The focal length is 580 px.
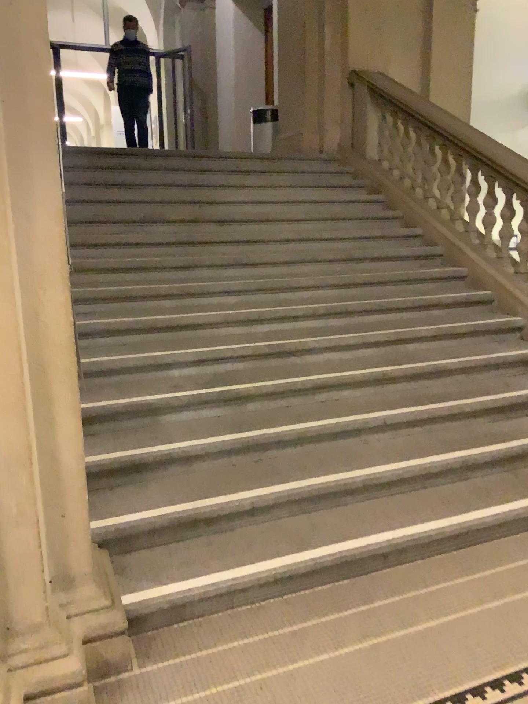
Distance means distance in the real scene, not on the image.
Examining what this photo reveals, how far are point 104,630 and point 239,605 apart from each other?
1.85 ft

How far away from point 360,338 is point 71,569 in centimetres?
244

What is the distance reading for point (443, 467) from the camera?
307 cm

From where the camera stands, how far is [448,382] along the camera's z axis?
3645 mm

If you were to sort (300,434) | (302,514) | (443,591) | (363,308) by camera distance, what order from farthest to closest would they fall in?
(363,308), (300,434), (302,514), (443,591)

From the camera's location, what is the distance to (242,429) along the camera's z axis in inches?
119

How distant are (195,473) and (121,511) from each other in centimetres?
41

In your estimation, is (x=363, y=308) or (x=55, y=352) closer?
(x=55, y=352)

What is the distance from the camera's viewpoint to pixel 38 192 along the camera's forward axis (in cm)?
172

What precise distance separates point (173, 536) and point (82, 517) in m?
0.61

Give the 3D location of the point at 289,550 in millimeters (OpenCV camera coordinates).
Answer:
(110, 871, 2475)

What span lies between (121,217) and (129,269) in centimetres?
68

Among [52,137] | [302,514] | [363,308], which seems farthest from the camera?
[363,308]

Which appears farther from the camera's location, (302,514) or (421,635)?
(302,514)

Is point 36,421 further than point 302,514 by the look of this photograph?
No

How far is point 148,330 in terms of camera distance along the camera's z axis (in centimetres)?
364

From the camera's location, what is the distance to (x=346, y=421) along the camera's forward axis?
3.22 m

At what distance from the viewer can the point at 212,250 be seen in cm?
452

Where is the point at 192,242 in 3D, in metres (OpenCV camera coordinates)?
(-0.55, -0.80, 4.55)

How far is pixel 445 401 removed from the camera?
3.48 metres

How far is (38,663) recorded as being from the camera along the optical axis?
5.82 ft

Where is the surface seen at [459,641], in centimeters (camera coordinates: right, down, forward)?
(72, 109, 214)

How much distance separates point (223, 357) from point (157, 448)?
2.71ft
